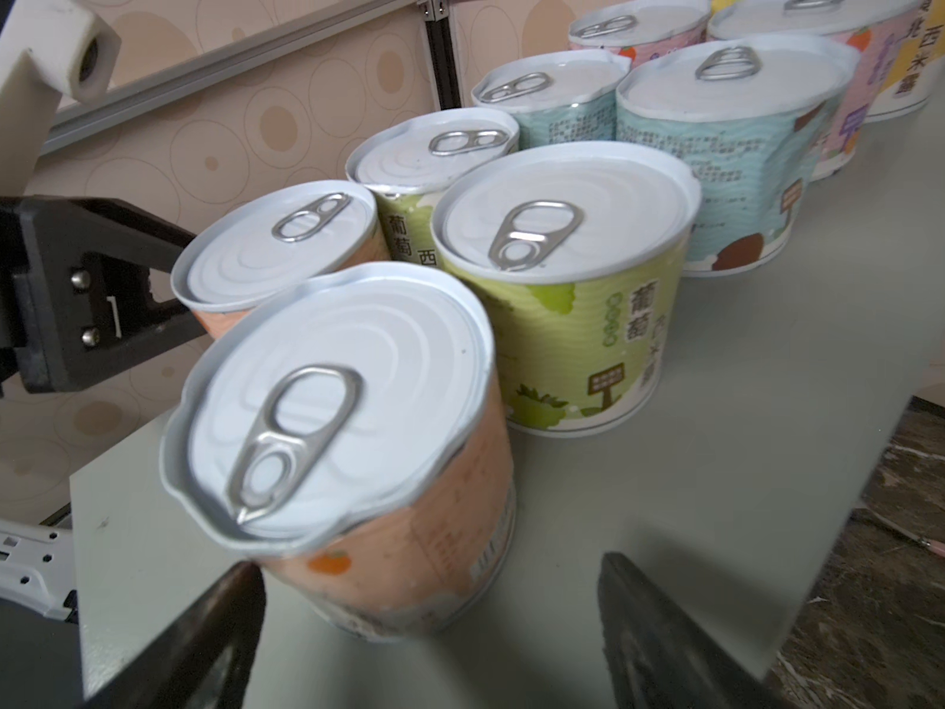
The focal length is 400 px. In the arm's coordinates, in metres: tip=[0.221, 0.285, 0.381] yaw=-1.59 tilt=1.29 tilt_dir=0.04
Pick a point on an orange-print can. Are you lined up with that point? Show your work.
Orange-print can: at (307, 230)
Spot straight below the gripper: (426, 578)
Gap right in the picture ≈ -0.033 m
Gap up in the picture ≈ 0.095 m
Picture right, in the arm's axes = (cos(yaw), sin(yaw)) = (cos(-1.59), sin(-1.59)) = (-0.019, -1.000)
Picture up, in the arm's axes = (-sin(yaw), cos(yaw)) = (1.000, -0.019)
Move = gap right × picture right + gap up × picture up = -0.033 × (-0.019, -1.000) + 0.095 × (1.000, -0.019) = (0.096, 0.031) m
New position = tip + move = (0.221, 0.285) + (0.096, 0.031) = (0.317, 0.316) m
Length of the move = √(0.096² + 0.031²) = 0.101 m
Lined up (within 0.02 m)? 0.101 ≥ 0.02, so no
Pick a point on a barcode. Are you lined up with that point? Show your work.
Barcode: at (496, 547)
Spot straight below the gripper: (426, 578)
Gap right in the picture ≈ 0.017 m
Gap up in the picture ≈ 0.008 m
Picture right, in the arm's axes = (cos(yaw), sin(yaw)) = (cos(-1.59), sin(-1.59)) = (-0.019, -1.000)
Picture up, in the arm's axes = (-sin(yaw), cos(yaw)) = (1.000, -0.019)
Move = gap right × picture right + gap up × picture up = 0.017 × (-0.019, -1.000) + 0.008 × (1.000, -0.019) = (0.008, -0.017) m
New position = tip + move = (0.221, 0.285) + (0.008, -0.017) = (0.229, 0.268) m
Length of the move = √(0.008² + (-0.017)²) = 0.019 m
Lined up (within 0.02 m)? 0.019 < 0.02, so yes
